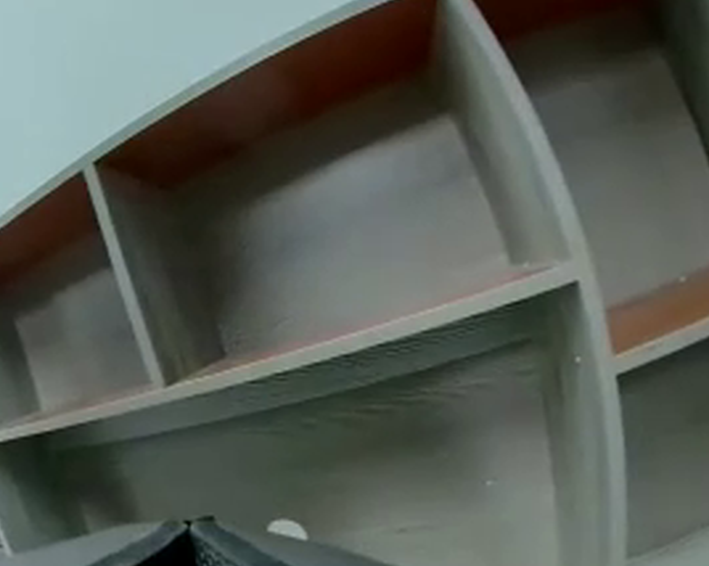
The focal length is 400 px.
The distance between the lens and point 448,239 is 39.9cm.
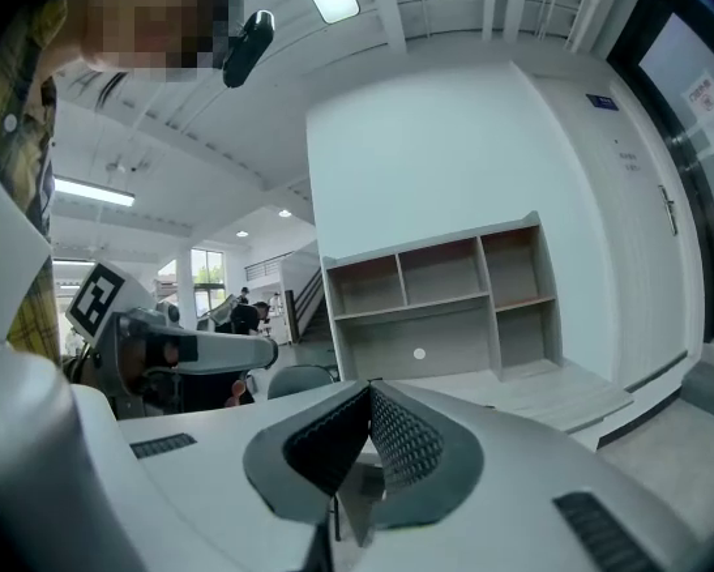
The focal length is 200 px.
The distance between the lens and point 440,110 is 76.8cm.
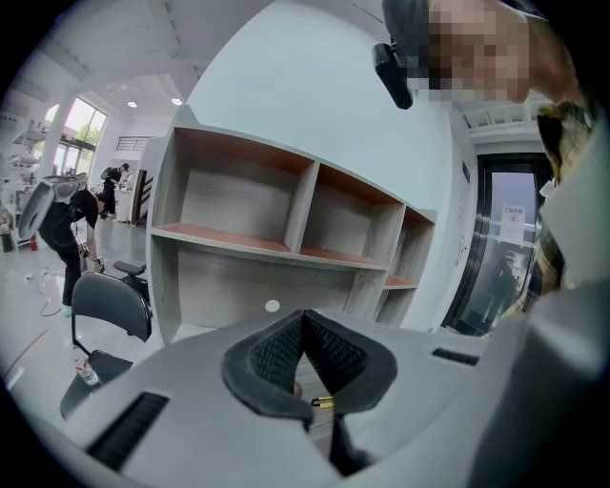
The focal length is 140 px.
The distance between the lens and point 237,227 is 37.1cm.
